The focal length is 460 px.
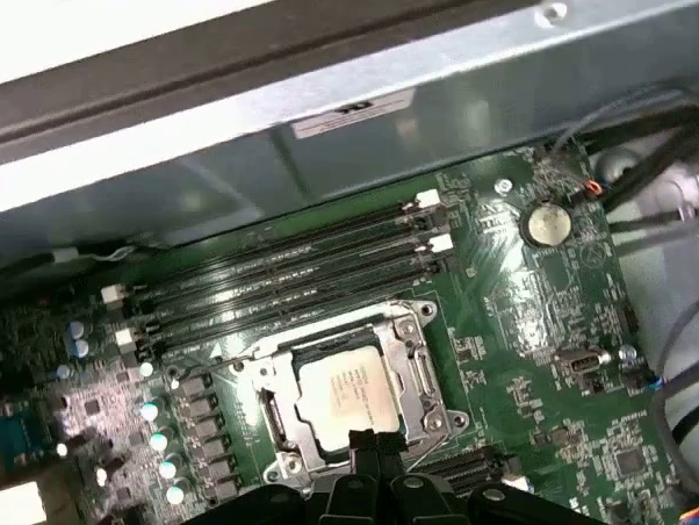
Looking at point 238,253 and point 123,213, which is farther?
point 238,253

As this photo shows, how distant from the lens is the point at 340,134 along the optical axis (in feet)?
0.413

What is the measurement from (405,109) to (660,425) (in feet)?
0.646

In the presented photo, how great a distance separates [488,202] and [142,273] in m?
0.169

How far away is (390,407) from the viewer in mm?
212

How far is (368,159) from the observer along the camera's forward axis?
168 millimetres

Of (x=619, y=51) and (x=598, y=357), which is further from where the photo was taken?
(x=598, y=357)

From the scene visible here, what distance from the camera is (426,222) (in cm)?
20.7

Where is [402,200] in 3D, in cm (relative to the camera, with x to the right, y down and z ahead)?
(2.5, -2.9, 21.8)

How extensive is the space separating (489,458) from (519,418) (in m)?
0.024

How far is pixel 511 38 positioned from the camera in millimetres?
75

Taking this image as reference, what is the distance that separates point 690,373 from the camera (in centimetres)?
18.3

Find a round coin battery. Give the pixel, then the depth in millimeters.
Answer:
(546, 224), 215 millimeters

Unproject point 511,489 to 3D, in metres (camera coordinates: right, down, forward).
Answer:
(0.038, 0.053, 0.106)

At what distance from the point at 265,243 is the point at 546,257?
0.443ft

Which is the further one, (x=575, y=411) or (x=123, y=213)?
(x=575, y=411)

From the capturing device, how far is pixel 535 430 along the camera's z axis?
8.67 inches

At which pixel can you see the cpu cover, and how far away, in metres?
[418, 365], 0.214 metres

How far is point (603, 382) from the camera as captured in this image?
0.215m
